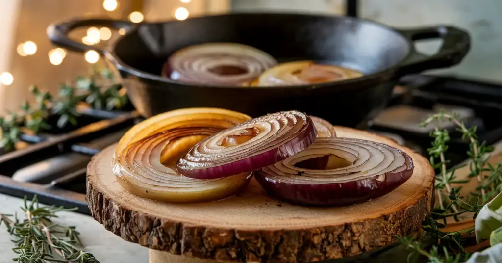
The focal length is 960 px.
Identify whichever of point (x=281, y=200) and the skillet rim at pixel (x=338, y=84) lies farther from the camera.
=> The skillet rim at pixel (x=338, y=84)
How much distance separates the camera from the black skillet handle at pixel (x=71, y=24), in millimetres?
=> ~782 millimetres
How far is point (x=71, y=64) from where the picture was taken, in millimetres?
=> ~1072 millimetres
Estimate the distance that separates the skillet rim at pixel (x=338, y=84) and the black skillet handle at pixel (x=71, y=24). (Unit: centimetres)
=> ~25 centimetres
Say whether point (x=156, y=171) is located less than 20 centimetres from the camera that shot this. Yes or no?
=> No
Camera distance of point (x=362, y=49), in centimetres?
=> ~82 centimetres
